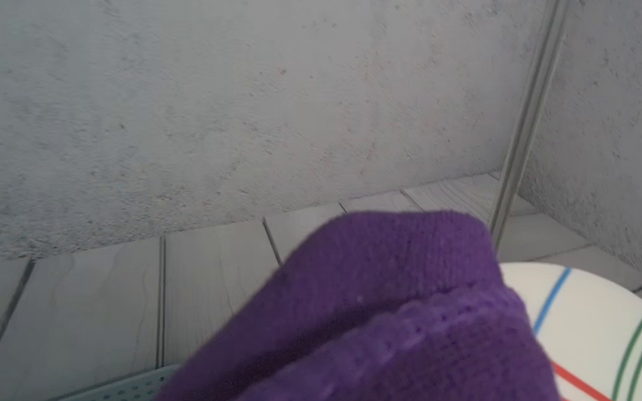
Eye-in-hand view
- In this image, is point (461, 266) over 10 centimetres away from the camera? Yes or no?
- no
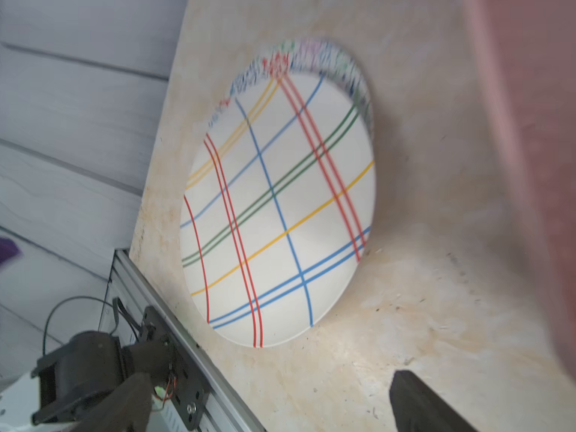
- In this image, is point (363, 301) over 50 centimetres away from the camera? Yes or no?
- no
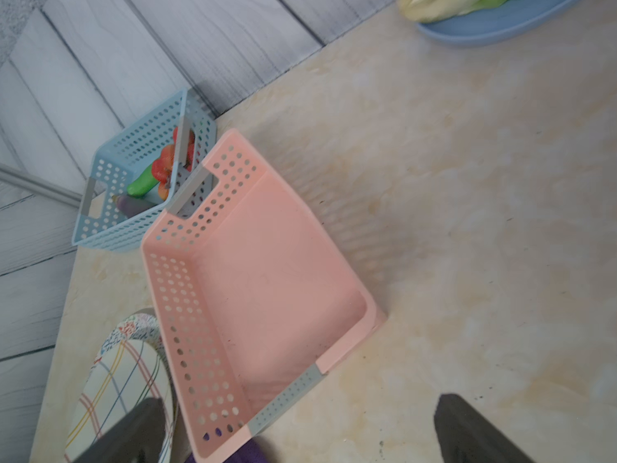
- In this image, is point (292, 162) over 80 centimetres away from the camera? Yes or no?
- no
